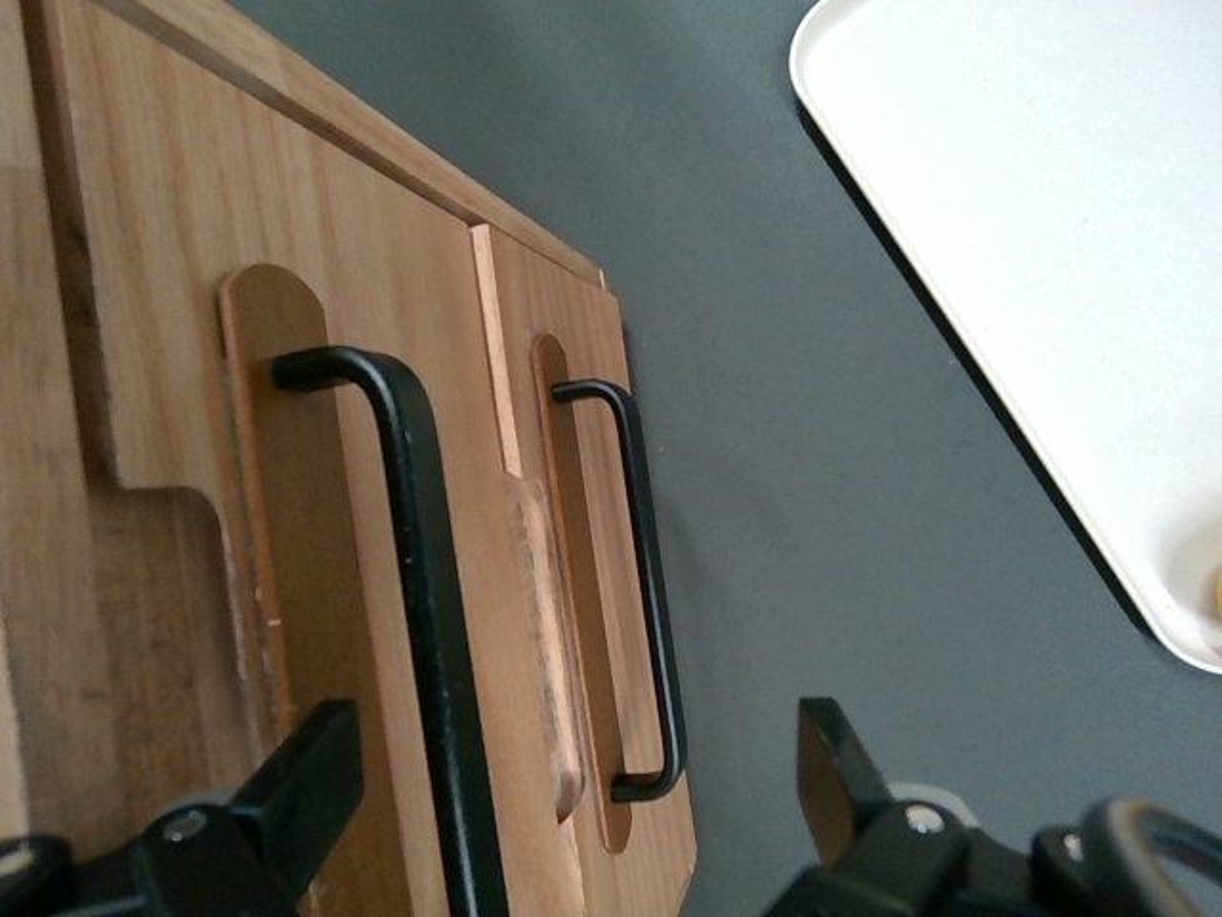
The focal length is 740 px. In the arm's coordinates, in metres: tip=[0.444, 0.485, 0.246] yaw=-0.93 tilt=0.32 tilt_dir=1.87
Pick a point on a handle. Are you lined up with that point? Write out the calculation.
Handle: at (631, 788)
Where the gripper would land: (750, 542)
Offset right in the image ≈ -0.029 m
Offset up in the image ≈ -0.081 m
Image right, in the arm's axes = (cos(yaw), sin(yaw)) = (cos(-0.93), sin(-0.93)) = (0.598, -0.802)
Image up, in the arm's axes = (-sin(yaw), cos(yaw)) = (0.802, 0.598)
Move = offset right · image right + offset up · image up = -0.029 · (0.598, -0.802) + (-0.081) · (0.802, 0.598) = (-0.082, -0.025) m
Target = tip + move = (0.444, 0.485) + (-0.082, -0.025) = (0.362, 0.460) m
Distance to move = √((-0.082)² + (-0.025)²) = 0.086 m
Lined up (within 0.02 m)? 0.086 ≥ 0.02, so no
